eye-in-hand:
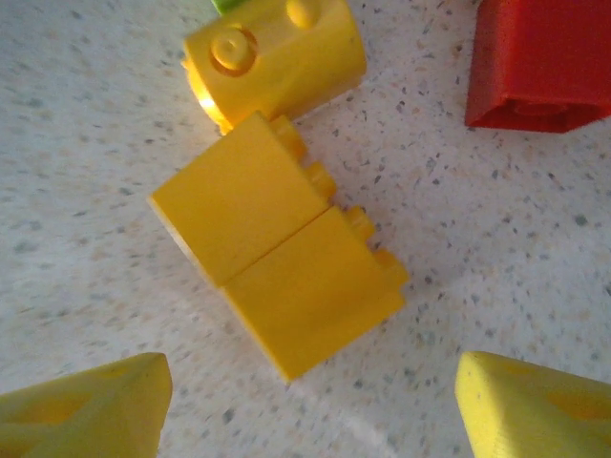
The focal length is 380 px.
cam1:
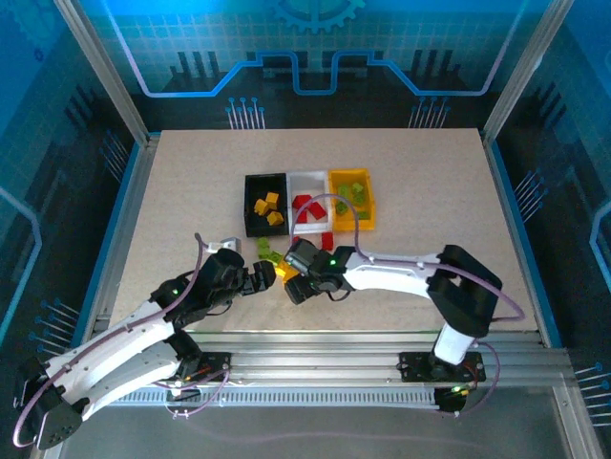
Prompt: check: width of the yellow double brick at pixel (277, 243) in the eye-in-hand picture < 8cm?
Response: Yes.

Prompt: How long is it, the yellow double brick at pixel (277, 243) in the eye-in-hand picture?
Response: 6.2cm.

